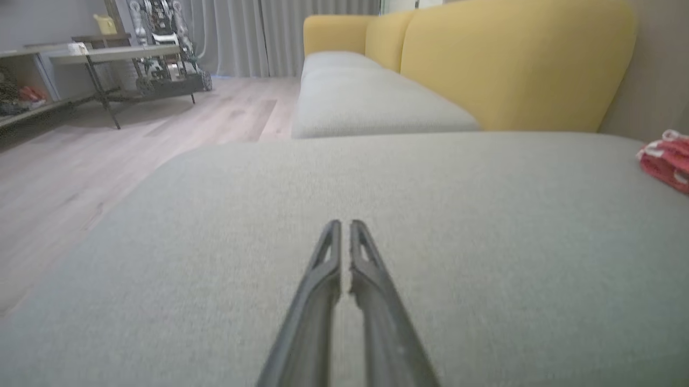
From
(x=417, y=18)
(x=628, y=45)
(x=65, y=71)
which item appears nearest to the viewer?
(x=628, y=45)

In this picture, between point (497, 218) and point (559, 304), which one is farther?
point (497, 218)

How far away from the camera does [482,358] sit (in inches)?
7.83

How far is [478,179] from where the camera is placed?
1.216 feet

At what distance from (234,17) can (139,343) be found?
4104 mm

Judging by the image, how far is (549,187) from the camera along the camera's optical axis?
0.353m

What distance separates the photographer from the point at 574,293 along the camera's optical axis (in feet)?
0.765

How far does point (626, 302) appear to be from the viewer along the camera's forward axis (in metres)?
0.226

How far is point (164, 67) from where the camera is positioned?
8.366 feet

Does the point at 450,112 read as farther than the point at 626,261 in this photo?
Yes

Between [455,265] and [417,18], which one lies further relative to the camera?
[417,18]

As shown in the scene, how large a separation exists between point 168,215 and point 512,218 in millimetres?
413

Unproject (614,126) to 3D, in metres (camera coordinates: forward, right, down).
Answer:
(0.724, 0.790, -0.174)

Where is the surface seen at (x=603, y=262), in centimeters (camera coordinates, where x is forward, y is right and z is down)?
(25.6, 26.6, 7.8)

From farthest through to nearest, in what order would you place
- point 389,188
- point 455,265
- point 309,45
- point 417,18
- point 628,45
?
point 309,45 → point 417,18 → point 628,45 → point 389,188 → point 455,265

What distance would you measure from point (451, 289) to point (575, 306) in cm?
11.2

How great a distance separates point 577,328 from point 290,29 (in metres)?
4.074

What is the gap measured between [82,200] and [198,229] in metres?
1.159

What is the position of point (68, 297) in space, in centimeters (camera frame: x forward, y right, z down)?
(23.2, -25.6, 10.4)

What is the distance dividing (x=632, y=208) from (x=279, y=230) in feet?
1.464

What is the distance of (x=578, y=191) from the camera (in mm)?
349

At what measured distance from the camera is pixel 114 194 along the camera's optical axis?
3.525 feet

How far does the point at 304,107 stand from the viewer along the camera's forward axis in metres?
0.884
